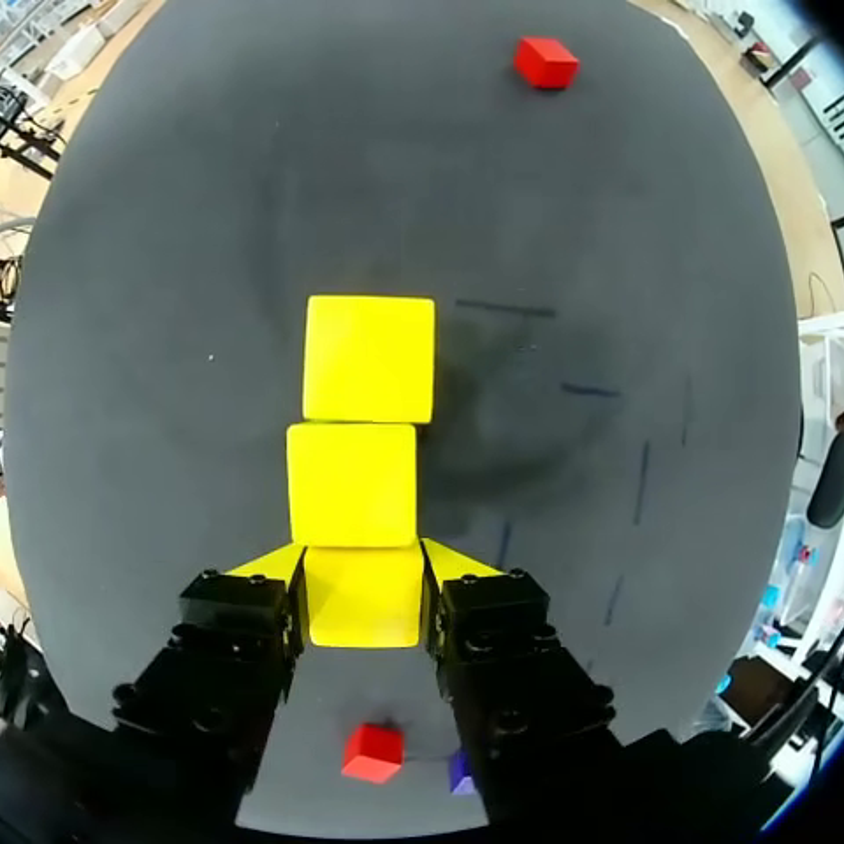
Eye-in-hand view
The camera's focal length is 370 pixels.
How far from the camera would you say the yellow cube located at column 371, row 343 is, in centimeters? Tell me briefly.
Somewhere near 8.7 centimetres.

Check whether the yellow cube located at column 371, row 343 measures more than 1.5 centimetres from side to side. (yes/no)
yes

